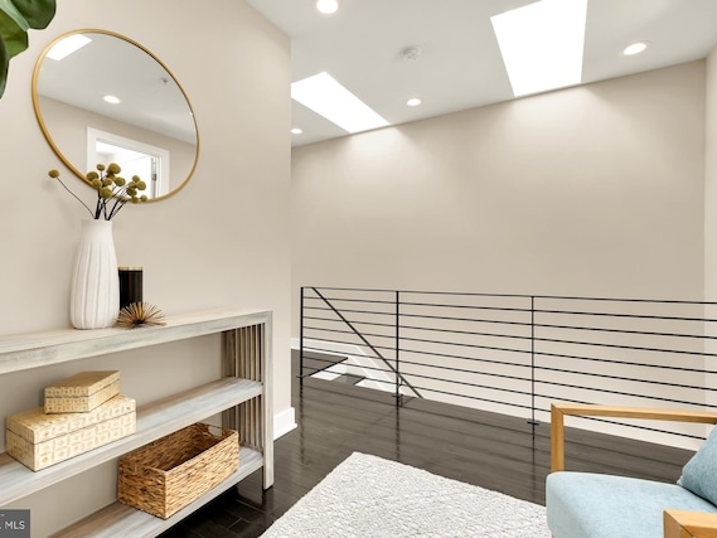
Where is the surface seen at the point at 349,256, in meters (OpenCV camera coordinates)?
(-0.12, -0.16, 4.63)

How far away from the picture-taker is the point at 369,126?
4.35 m

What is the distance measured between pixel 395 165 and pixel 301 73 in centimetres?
162

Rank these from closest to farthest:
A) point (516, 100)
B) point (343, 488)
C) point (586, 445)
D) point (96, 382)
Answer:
1. point (96, 382)
2. point (343, 488)
3. point (586, 445)
4. point (516, 100)

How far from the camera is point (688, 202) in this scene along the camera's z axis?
10.1ft

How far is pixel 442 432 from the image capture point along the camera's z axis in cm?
245

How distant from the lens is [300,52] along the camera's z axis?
274 cm

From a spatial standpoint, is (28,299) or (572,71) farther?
(572,71)

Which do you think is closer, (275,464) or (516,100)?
(275,464)

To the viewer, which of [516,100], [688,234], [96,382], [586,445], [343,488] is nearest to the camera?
[96,382]

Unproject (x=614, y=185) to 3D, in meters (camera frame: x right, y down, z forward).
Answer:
(2.29, -0.75, 3.30)

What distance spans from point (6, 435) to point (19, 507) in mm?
296

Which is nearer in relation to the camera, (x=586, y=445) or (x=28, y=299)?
(x=28, y=299)

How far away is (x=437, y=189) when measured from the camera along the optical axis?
13.4 feet

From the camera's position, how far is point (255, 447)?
1.87 m

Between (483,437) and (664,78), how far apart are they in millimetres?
3303

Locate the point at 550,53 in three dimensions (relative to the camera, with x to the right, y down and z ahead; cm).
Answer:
(158, -178, 301)

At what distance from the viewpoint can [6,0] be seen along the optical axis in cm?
72

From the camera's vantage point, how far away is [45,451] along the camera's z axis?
107cm

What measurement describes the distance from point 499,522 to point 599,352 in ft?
8.01

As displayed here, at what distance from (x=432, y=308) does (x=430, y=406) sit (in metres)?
1.42

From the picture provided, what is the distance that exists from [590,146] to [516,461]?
9.39 ft

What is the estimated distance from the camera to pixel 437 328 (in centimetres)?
408
